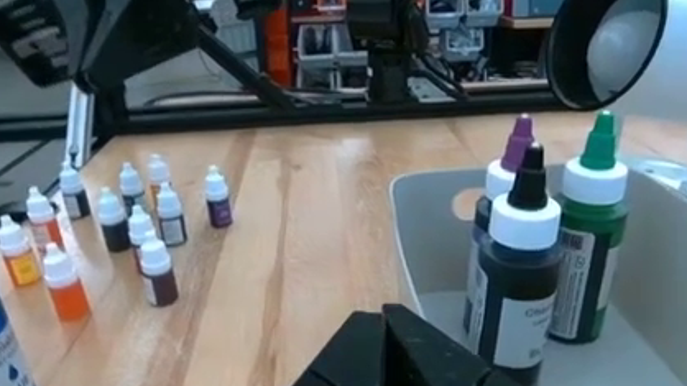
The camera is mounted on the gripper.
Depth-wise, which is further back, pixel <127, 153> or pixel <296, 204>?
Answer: pixel <127, 153>
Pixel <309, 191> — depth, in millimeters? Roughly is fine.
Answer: 491
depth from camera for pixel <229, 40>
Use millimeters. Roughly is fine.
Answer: 2604
